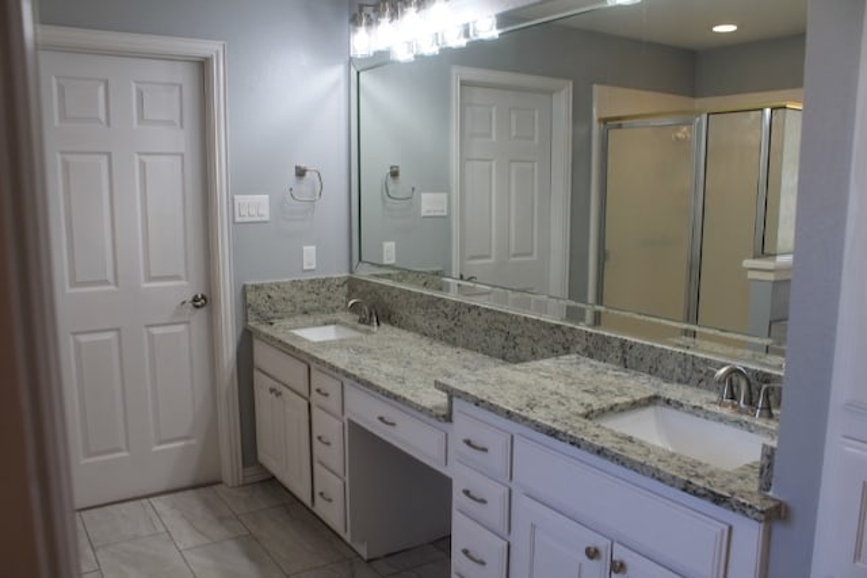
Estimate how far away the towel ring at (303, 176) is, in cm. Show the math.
Opposite edges: (306, 165), (306, 202)
Actual size ≈ 17.5 cm
Size in the image = 202 - 165 = 37 px
Focal length ≈ 710 px
Distance = focal length * actual size / size in the image = 710 * 17.5 / 37 = 335.8 cm
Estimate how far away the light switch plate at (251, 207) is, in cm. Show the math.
Opposite edges: (233, 208), (269, 208)
Actual size ≈ 16.4 cm
Size in the image = 269 - 233 = 36 px
Distance = focal length * actual size / size in the image = 710 * 16.4 / 36 = 323.4 cm
